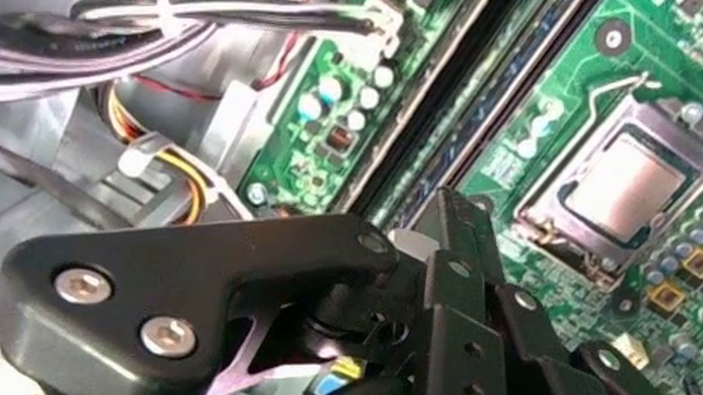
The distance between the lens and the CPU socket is 22cm.
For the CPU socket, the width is 6cm.
